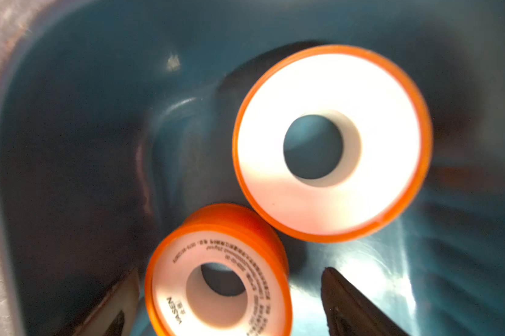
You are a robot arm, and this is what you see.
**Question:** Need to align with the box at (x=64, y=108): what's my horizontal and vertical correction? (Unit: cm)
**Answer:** left 6.1, up 7.1

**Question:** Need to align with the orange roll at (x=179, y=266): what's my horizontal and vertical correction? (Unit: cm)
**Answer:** left 2.4, up 0.1

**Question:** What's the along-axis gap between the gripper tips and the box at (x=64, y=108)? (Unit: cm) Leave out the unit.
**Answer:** 1.5

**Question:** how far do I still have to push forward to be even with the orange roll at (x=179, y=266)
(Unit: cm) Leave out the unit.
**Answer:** 0.6

